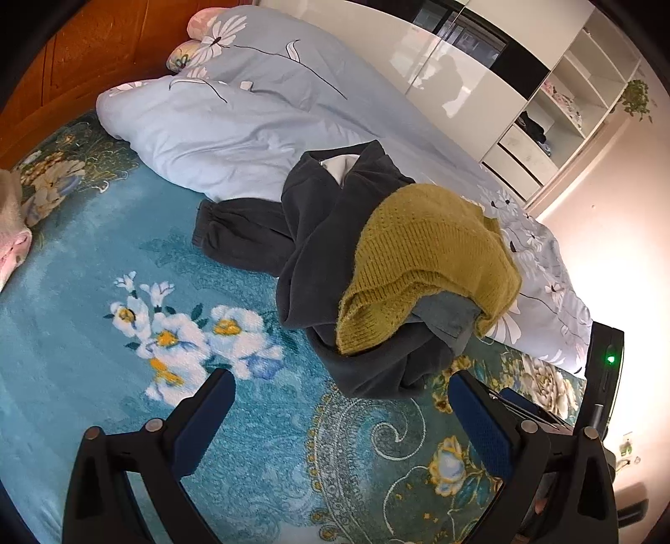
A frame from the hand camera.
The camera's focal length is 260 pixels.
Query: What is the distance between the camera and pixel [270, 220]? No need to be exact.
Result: About 0.34 metres
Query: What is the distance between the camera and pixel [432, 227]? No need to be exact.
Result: About 0.25 metres
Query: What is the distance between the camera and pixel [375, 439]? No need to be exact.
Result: About 0.26 metres
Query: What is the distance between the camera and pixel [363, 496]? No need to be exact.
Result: About 0.22 metres
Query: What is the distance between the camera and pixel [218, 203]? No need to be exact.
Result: About 0.32 metres
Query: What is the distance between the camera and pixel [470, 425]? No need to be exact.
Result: About 0.08 metres
